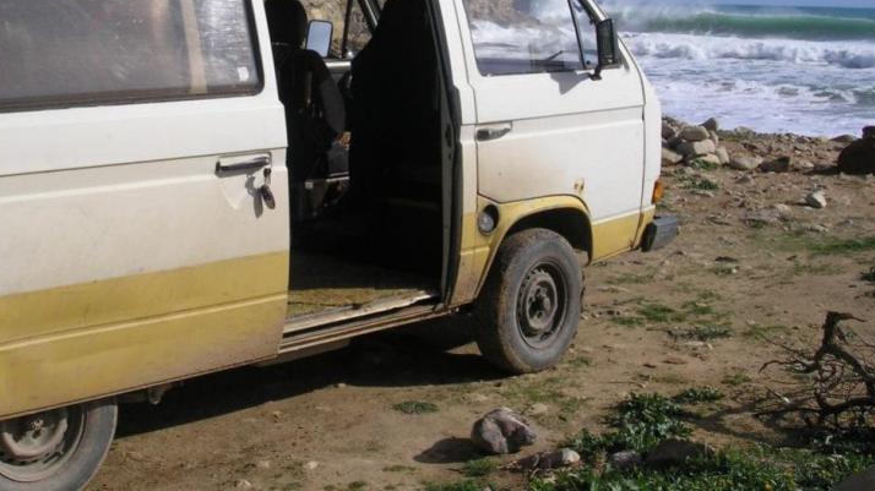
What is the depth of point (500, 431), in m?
5.203
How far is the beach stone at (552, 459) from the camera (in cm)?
489.8
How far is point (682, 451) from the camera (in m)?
4.652
